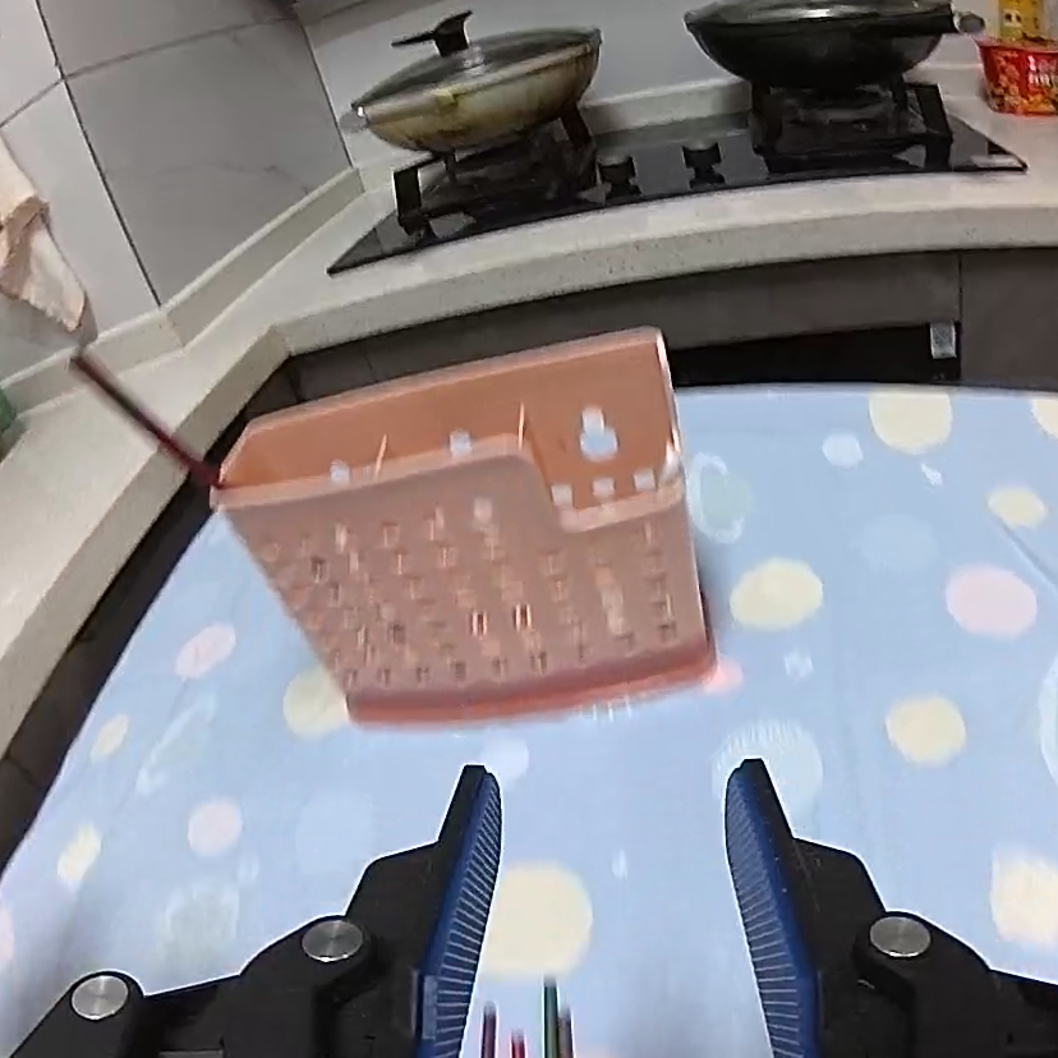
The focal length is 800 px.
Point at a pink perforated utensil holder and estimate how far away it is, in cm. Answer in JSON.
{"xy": [475, 539], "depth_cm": 29.3}
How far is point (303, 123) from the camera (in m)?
0.994
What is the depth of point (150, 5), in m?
0.628
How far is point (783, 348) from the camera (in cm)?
71.5
